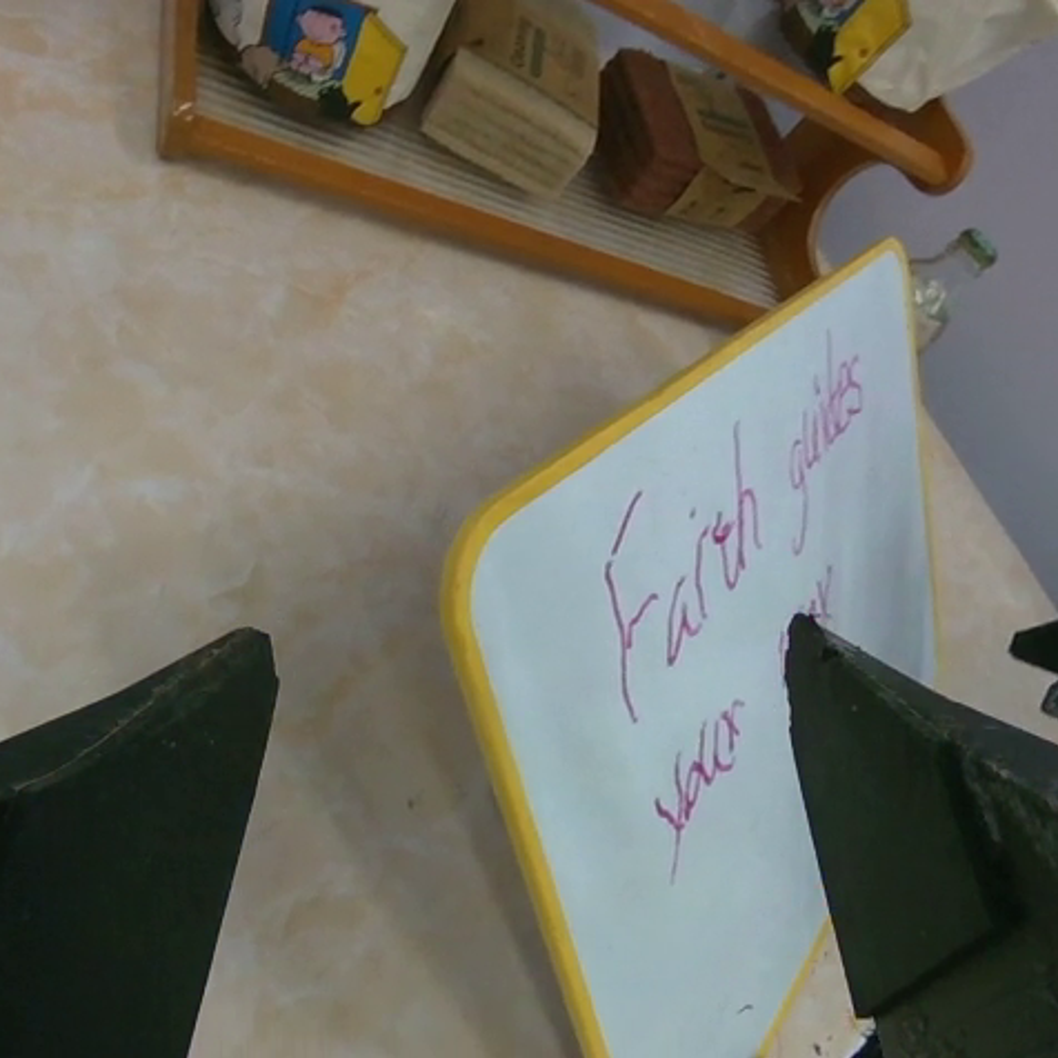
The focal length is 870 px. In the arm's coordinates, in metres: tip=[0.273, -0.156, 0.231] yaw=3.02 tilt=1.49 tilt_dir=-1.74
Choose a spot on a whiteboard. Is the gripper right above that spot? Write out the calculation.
Whiteboard: pixel (623, 594)
Where the gripper would land: (225, 892)
Error right in the image ~ 0.066 m
Error up in the image ~ 0.060 m
Image right, in the arm's axes = (cos(yaw), sin(yaw)) = (cos(3.02), sin(3.02)) = (-0.993, 0.121)
Image up, in the arm's axes = (-sin(yaw), cos(yaw)) = (-0.121, -0.993)
Move = error right * image right + error up * image up = 0.066 * (-0.993, 0.121) + 0.060 * (-0.121, -0.993) = (-0.073, -0.052) m
Target = tip + move = (0.273, -0.156) + (-0.073, -0.052) = (0.200, -0.208) m
Distance to move = sqrt((-0.073)**2 + (-0.052)**2) = 0.090 m
Lined up (within 0.02 m)? 0.090 >= 0.02, so no
